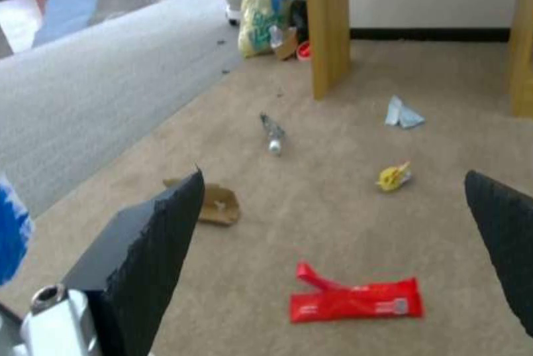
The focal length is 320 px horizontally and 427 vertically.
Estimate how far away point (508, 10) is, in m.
1.415
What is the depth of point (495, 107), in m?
1.040
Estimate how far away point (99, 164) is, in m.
1.103
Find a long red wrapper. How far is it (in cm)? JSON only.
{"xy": [356, 300], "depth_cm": 56.6}
